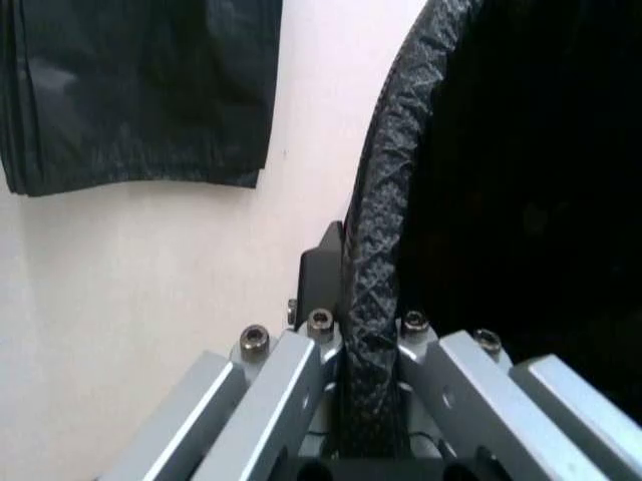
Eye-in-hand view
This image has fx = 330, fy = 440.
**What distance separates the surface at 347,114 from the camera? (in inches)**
24.2 in

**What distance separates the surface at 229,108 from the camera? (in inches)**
17.7 in

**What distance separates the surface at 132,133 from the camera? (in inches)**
15.2 in

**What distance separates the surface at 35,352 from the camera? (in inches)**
15.7 in

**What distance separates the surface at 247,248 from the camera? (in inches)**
21.9 in

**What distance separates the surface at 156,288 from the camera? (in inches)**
18.8 in

